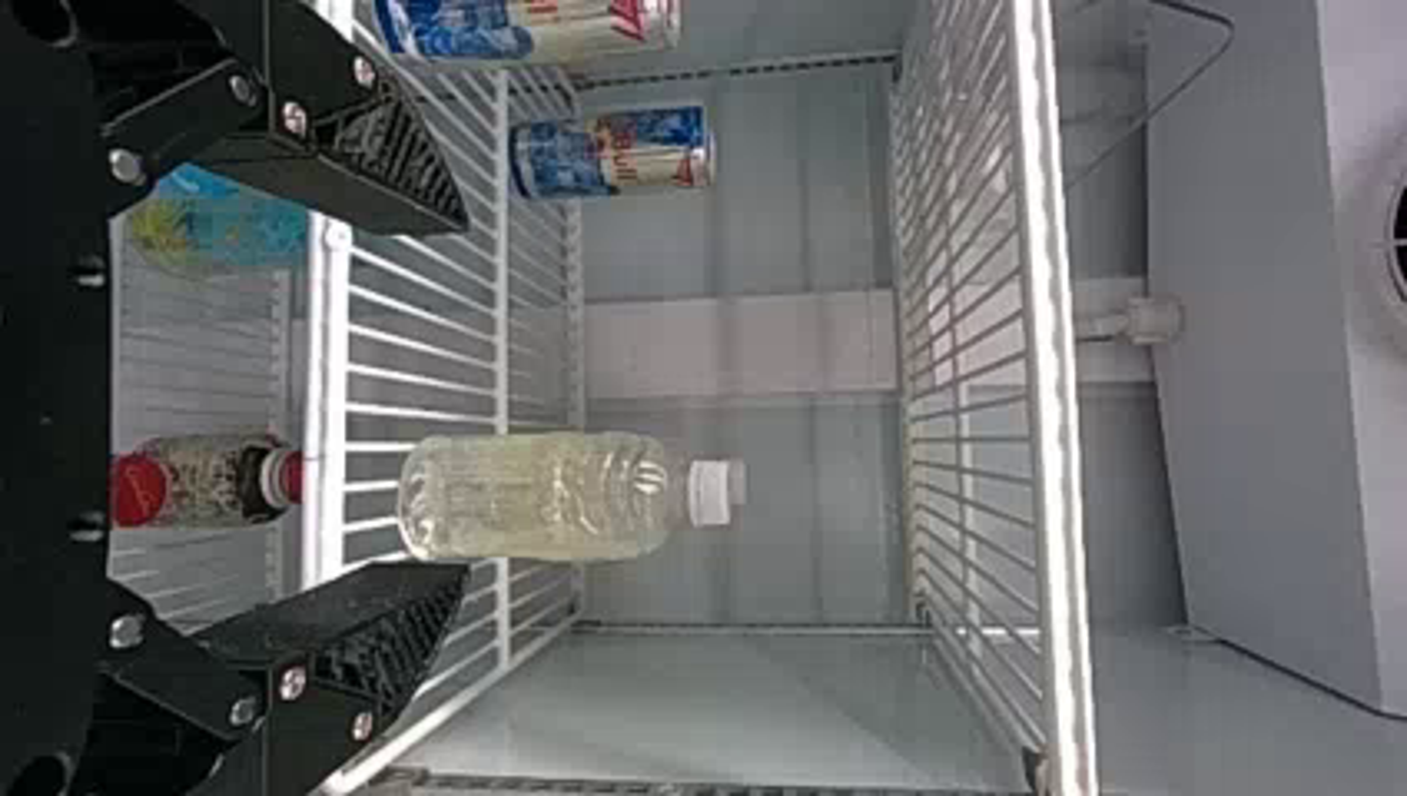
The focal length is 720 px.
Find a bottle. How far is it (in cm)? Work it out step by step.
Position in the image: (545, 495)
Edges: (572, 436), (572, 558)
Size in the image = 558 - 436 = 122 px
Actual size ~ 5.7 cm
Distance from the camera = focal length * actual size / size in the image = 720 * 5.7 / 122 = 33.6 cm
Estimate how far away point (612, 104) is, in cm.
63.2
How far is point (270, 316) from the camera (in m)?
0.667
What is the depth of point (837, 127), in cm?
62.4
